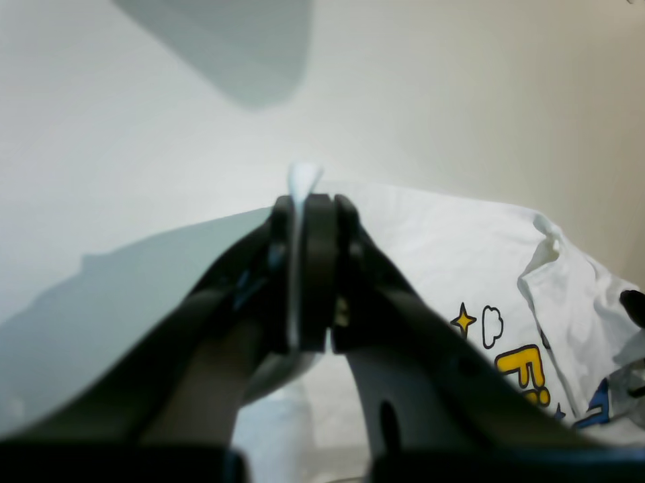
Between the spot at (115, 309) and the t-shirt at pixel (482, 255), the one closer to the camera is the spot at (115, 309).
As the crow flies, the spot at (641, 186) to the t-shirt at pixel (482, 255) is 38 cm.
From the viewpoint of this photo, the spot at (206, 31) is 24 cm away.
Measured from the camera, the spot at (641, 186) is 53 cm away.
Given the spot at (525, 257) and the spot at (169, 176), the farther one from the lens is the spot at (525, 257).
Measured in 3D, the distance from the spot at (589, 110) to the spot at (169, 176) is 53 cm.
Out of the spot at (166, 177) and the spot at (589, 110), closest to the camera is the spot at (166, 177).
